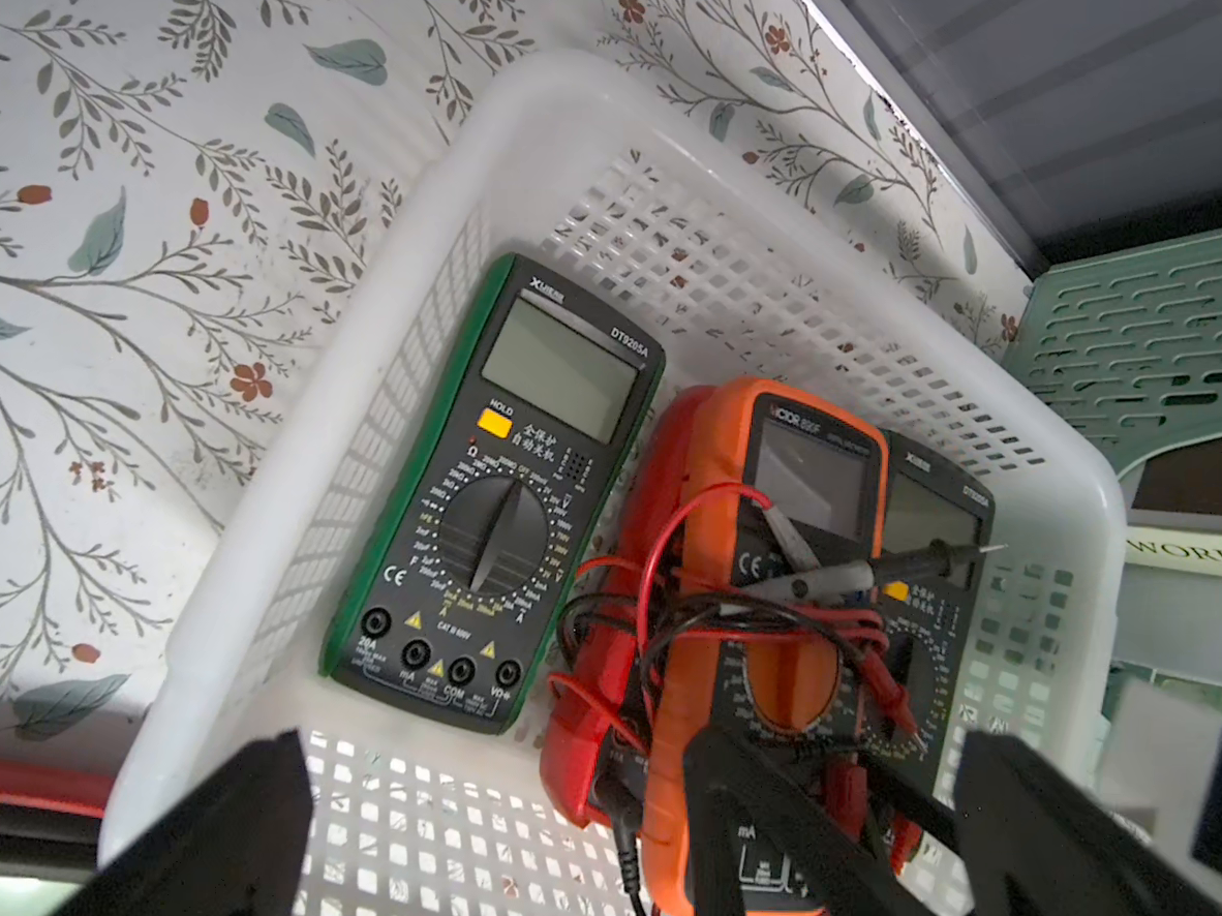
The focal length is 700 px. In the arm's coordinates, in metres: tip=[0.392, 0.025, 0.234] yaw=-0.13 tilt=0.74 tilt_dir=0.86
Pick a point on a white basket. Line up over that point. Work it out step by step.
White basket: at (454, 881)
Where the gripper would land: (400, 582)
Error right in the picture: about 0.012 m
Error up in the picture: about -0.080 m
Picture right, in the arm's axes = (cos(yaw), sin(yaw)) = (cos(-0.13), sin(-0.13)) = (0.992, -0.130)
Picture up, in the arm's axes = (-sin(yaw), cos(yaw)) = (0.130, 0.992)
Move = error right * picture right + error up * picture up = 0.012 * (0.992, -0.130) + (-0.080) * (0.130, 0.992) = (0.002, -0.081) m
New position = tip + move = (0.392, 0.025) + (0.002, -0.081) = (0.394, -0.056) m
Distance to move = sqrt(0.002^2 + (-0.081)^2) = 0.081 m
Lined up to begin with (within 0.02 m)? 0.081 >= 0.02, so no
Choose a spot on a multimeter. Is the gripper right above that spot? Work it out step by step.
Multimeter: at (440, 627)
Where the gripper would land: (400, 582)
Error right in the picture: about 0.015 m
Error up in the picture: about -0.016 m
Picture right, in the arm's axes = (cos(yaw), sin(yaw)) = (cos(-0.13), sin(-0.13)) = (0.992, -0.130)
Picture up, in the arm's axes = (-sin(yaw), cos(yaw)) = (0.130, 0.992)
Move = error right * picture right + error up * picture up = 0.015 * (0.992, -0.130) + (-0.016) * (0.130, 0.992) = (0.013, -0.018) m
New position = tip + move = (0.392, 0.025) + (0.013, -0.018) = (0.405, 0.007) m
Distance to move = sqrt(0.013^2 + (-0.018)^2) = 0.022 m
Lined up (within 0.02 m)? 0.022 >= 0.02, so no
